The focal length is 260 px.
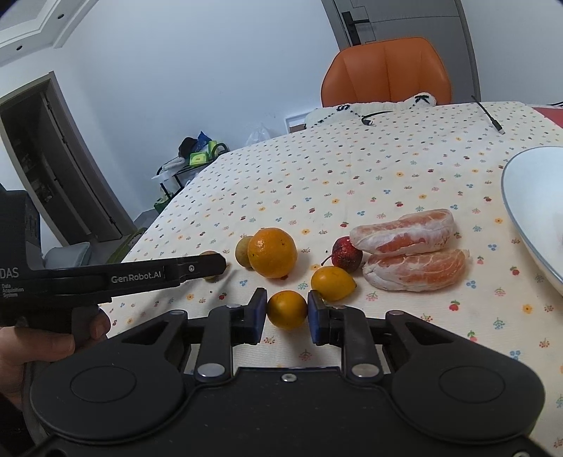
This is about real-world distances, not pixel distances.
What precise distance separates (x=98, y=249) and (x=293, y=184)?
332.9cm

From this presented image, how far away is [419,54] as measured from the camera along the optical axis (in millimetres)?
632

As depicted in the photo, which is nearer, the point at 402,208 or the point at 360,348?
the point at 360,348

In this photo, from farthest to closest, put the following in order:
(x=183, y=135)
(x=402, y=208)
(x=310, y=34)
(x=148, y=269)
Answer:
(x=183, y=135) > (x=310, y=34) > (x=402, y=208) > (x=148, y=269)

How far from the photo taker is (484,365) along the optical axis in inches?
1.88

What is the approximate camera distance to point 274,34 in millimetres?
1334

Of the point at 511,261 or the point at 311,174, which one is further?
the point at 311,174

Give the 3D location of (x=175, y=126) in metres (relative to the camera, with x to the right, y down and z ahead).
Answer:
(-0.931, -0.857, 1.877)

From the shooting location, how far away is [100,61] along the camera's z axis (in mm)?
1512

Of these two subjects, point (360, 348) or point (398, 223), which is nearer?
point (360, 348)

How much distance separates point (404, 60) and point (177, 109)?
1.719m

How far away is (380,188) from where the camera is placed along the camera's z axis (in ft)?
0.863

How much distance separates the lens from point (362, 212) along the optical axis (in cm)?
24.2

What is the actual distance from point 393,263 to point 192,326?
4.80 inches

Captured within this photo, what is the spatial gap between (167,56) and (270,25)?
2.689ft

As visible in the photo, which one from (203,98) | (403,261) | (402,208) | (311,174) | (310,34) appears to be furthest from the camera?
(203,98)

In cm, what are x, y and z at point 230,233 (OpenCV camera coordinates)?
(-6.7, 0.2, 29.4)

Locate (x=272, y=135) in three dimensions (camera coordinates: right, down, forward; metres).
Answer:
(-0.111, -0.635, 1.651)

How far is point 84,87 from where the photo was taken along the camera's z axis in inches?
66.45

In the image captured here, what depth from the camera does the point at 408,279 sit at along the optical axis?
147 mm

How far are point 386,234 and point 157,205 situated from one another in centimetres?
235.1

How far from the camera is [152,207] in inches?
98.61

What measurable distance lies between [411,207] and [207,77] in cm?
187.8
